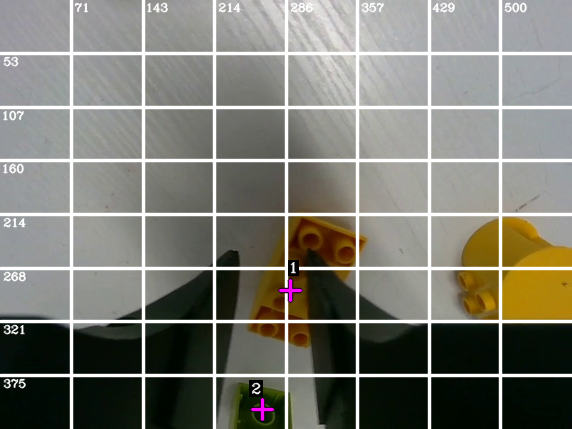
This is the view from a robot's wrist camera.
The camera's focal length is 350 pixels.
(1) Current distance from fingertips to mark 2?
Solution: About 10 cm.
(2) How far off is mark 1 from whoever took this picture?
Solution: It's about 15 cm away.
